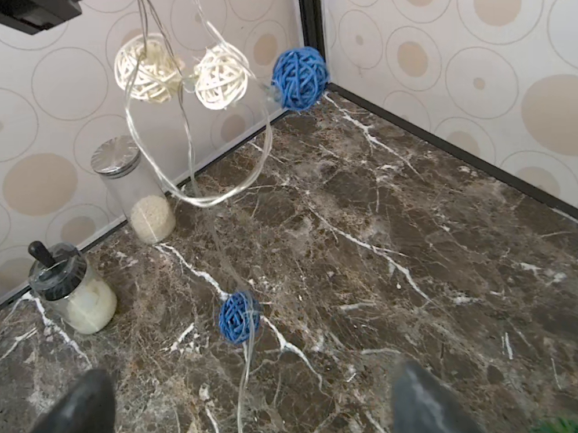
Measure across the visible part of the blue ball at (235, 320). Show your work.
Physical size ≈ 5.4 cm
Edges: (222, 334), (255, 301)
Apparent size = √((255 - 222)² + (334 - 301)²) = 47 px
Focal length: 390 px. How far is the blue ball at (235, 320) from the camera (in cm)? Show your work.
Distance = focal length × physical size / apparent size = 390 × 5.4 / 47 = 44.8 cm
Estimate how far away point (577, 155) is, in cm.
49.4
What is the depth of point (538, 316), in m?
0.421
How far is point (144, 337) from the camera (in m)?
0.500
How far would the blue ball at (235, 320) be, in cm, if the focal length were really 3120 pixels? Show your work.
Distance = focal length × physical size / apparent size = 3120 × 5.4 / 47 = 358.5 cm
